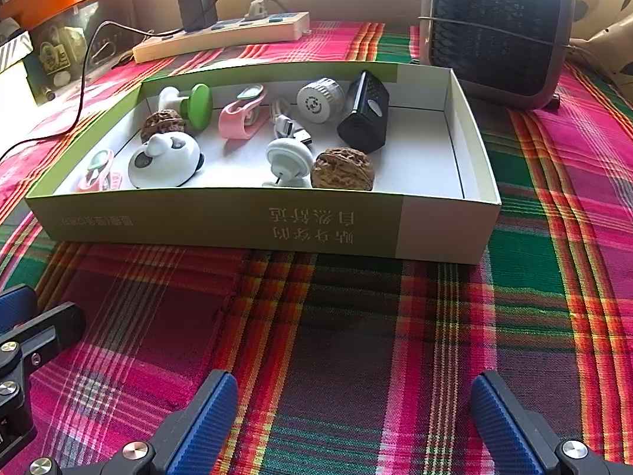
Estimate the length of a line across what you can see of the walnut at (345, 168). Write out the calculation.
Physical span: about 2.8 cm
Edge pixels: (312, 166), (373, 170)
Apparent span = sqrt((373 - 312)^2 + (170 - 166)^2) = 61 px
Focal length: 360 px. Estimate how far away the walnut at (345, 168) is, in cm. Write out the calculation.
Distance = focal length * physical span / apparent span = 360 * 2.8 / 61 = 16.5 cm
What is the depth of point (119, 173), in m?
0.197
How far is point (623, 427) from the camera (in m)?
0.104
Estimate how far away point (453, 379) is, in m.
0.122
